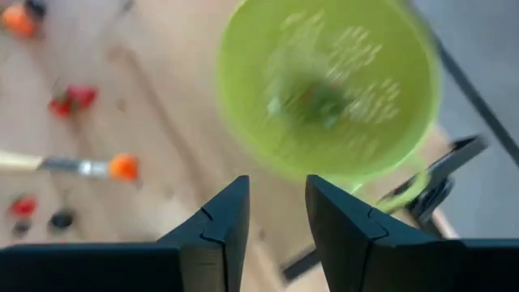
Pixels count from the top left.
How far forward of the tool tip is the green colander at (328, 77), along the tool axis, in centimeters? 14.4 centimeters
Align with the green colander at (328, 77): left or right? Right
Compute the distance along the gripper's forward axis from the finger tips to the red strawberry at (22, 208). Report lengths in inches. 7.2 inches
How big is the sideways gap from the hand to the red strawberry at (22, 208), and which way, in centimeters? Left 30.7 centimeters
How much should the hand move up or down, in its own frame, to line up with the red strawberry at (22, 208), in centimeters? Down 13.4 centimeters
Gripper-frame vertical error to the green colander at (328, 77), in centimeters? Up 3.0 centimeters
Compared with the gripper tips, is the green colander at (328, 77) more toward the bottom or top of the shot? Top
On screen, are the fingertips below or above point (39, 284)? Above
